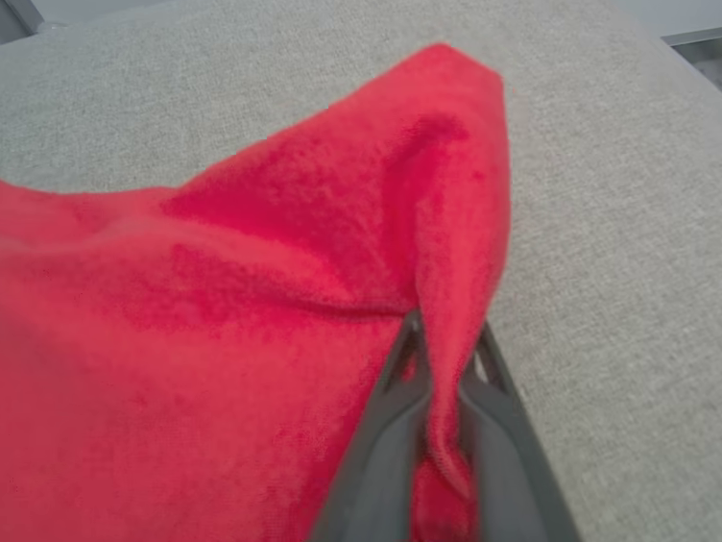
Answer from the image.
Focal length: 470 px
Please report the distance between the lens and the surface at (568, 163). Close to 17.8 cm.
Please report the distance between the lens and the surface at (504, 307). Close to 14.8 cm.
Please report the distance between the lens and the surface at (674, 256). Close to 15.0 cm.
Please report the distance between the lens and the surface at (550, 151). Close to 18.2 cm.
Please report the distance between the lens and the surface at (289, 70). Close to 23.3 cm.
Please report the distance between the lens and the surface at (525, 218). Close to 16.6 cm.
